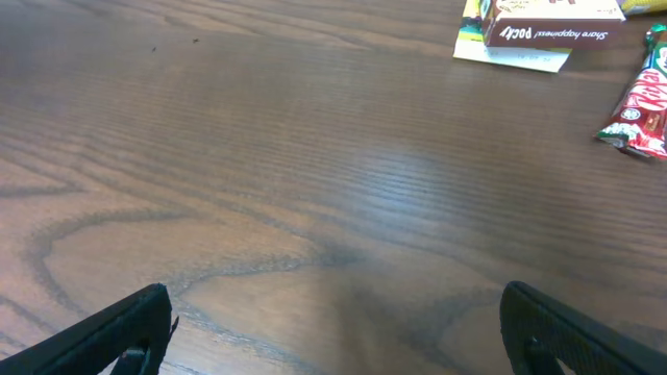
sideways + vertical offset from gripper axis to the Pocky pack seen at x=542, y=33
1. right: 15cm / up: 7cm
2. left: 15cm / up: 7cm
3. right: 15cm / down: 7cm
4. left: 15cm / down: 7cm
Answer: 1
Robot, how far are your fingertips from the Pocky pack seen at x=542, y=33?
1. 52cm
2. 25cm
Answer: 2
